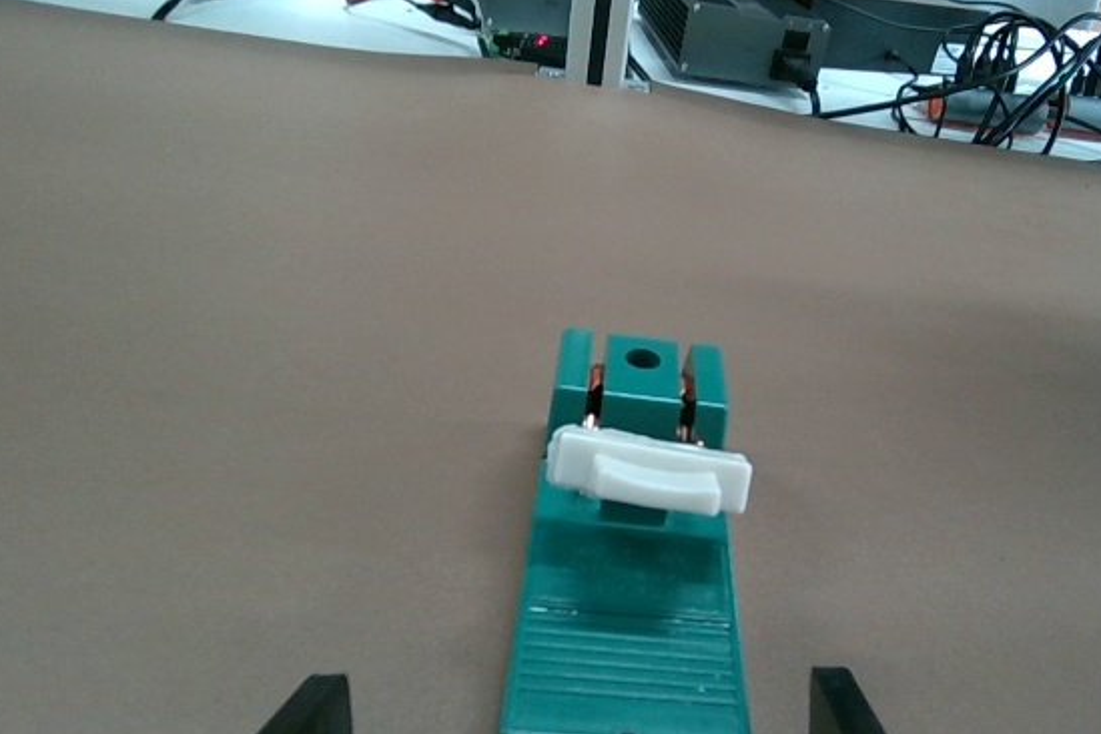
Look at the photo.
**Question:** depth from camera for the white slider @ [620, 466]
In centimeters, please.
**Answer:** 13.9 cm.

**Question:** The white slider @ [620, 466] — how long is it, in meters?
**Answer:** 0.037 m.

